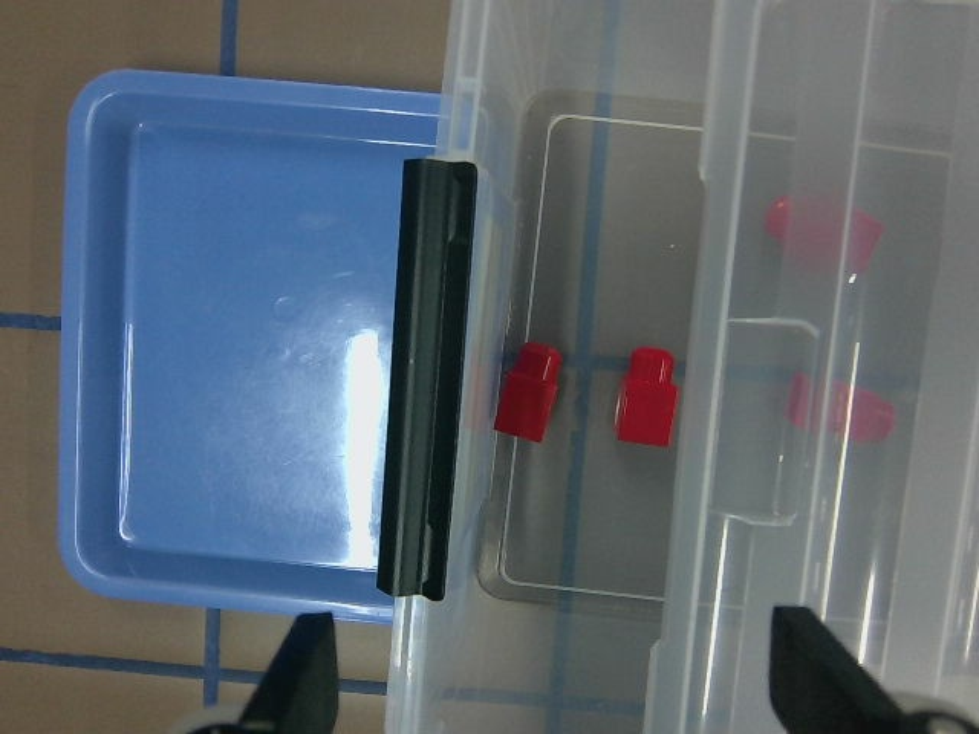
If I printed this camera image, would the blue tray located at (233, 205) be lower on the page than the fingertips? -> no
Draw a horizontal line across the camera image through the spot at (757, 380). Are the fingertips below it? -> yes
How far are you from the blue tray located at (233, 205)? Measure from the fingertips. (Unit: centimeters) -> 37.8
